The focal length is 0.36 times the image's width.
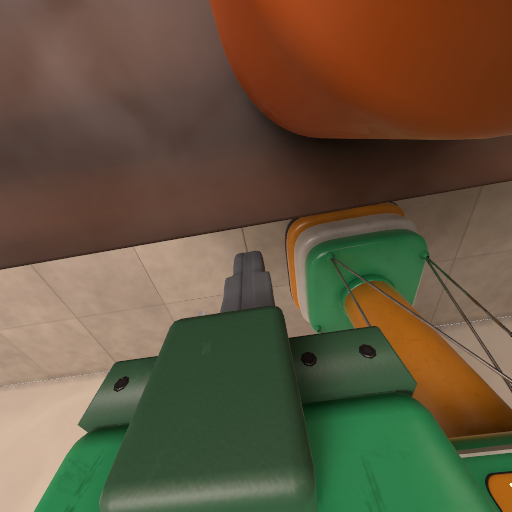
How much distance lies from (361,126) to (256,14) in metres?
0.017

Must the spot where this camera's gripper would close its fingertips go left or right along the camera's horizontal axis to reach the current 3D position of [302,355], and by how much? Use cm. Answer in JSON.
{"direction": "right", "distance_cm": 1.8}

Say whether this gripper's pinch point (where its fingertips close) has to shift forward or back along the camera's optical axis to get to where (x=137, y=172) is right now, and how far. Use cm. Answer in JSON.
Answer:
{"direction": "back", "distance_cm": 8.3}

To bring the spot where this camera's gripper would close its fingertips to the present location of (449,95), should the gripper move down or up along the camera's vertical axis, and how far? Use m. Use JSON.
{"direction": "up", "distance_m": 0.022}

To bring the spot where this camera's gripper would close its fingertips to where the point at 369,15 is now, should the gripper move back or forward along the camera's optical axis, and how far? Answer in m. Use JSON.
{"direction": "back", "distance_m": 0.144}

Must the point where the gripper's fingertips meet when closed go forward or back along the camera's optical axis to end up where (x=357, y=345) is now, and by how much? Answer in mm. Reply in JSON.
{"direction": "back", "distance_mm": 94}

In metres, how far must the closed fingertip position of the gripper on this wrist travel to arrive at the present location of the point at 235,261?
0.020

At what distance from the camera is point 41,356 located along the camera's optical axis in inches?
50.36

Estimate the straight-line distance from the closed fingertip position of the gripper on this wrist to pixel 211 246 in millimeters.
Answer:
798

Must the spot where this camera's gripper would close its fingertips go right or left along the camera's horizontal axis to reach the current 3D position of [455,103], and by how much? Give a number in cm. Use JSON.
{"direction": "right", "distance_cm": 2.1}

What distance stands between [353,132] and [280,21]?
0.067ft

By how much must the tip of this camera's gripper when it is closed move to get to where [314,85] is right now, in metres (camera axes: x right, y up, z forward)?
(0.010, 0.026, -0.137)

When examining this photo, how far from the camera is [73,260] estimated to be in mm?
943

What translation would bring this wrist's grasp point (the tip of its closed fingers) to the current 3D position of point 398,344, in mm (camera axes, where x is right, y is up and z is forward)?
(331, -194, 310)

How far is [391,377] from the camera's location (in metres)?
0.055

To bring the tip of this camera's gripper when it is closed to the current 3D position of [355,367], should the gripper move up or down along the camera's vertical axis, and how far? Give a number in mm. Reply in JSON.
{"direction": "down", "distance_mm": 23}

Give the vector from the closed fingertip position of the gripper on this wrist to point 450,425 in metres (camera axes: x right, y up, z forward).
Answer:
(0.330, -0.275, 0.184)

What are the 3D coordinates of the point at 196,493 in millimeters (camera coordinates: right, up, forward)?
(-8, -32, 28)

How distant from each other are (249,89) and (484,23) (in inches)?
1.88

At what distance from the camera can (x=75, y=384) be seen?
52.65 inches
